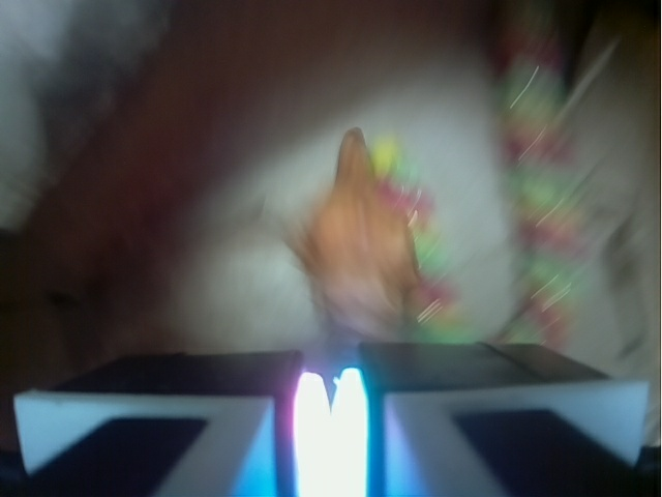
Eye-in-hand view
Pixel column 158, row 283 has a depth from the camera of 13.3 cm.
Measured from the camera, pixel column 487, row 328 is 12.9 cm away.
The direct distance between pixel column 472, row 316 and pixel column 487, row 328 works out to 0.8 cm.
As far as I can tell, pixel column 149, row 325 is 13.2 cm from the camera.
Pixel column 321, row 167 is at a depth of 13.6 cm.
The depth of pixel column 559, row 191 is 13.1 cm.
The distance from the camera to pixel column 472, row 316 comes out to 13.0 cm.
